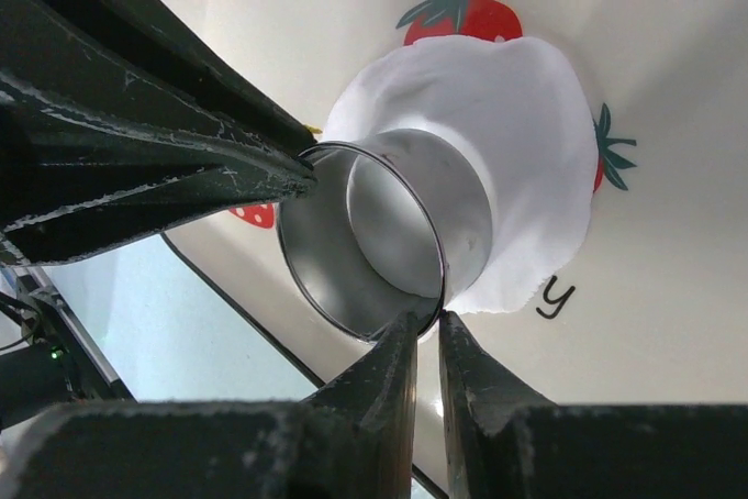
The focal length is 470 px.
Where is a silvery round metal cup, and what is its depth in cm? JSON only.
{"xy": [386, 239], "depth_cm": 18.7}
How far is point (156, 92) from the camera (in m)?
0.100
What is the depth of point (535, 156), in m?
0.150
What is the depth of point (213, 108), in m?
0.129
